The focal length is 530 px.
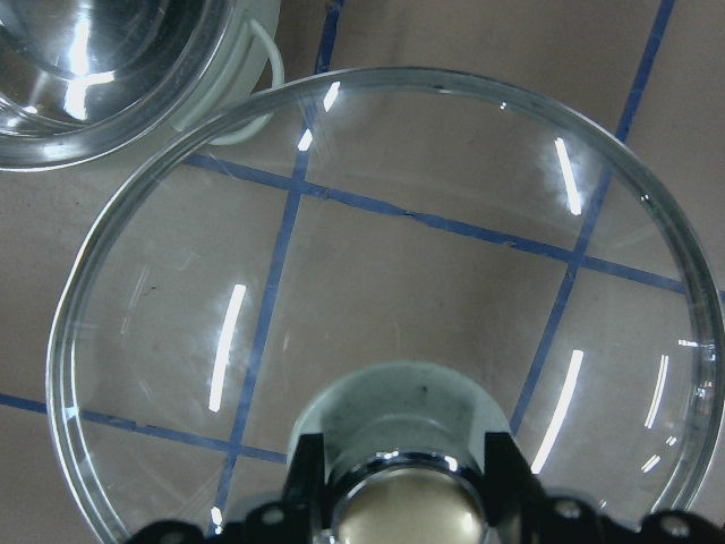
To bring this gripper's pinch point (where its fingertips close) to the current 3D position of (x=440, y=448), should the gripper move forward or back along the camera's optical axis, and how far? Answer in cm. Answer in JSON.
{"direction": "back", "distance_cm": 2.5}

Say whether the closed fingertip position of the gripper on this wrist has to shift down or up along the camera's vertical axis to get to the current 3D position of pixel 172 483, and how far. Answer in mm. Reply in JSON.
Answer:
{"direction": "down", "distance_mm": 105}

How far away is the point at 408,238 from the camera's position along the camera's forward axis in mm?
421

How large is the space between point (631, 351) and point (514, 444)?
0.360 metres

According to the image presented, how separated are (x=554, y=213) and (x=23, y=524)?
1.767 ft

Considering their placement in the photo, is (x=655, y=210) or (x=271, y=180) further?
(x=271, y=180)

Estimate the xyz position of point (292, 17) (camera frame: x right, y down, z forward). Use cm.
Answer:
(-5.2, -18.3, 37.8)

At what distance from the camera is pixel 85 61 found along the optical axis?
0.351 metres

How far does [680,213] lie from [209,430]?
391mm

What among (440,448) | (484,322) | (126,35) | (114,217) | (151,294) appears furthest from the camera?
(484,322)

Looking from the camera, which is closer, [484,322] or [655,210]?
[655,210]

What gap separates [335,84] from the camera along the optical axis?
0.189m

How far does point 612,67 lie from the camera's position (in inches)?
15.52

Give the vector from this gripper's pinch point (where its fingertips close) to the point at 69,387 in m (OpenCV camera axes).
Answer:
(-0.117, -0.017, 0.028)

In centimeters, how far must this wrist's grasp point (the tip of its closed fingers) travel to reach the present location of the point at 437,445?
2.8

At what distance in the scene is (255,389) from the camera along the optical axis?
44.6 centimetres

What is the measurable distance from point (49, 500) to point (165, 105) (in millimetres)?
395

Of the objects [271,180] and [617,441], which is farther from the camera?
[617,441]

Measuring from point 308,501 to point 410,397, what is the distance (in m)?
0.046

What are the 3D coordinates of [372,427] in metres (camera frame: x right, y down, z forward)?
(0.002, 0.043, 0.146)

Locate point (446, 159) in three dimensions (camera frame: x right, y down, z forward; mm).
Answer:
(63, -87, 407)

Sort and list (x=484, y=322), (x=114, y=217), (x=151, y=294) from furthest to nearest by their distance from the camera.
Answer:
1. (x=484, y=322)
2. (x=151, y=294)
3. (x=114, y=217)

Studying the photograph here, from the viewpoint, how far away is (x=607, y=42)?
39.0 cm

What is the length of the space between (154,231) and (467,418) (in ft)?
0.998

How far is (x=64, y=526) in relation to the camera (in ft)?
1.557

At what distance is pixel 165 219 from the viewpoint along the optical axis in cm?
38.8

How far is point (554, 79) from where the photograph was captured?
1.296 feet
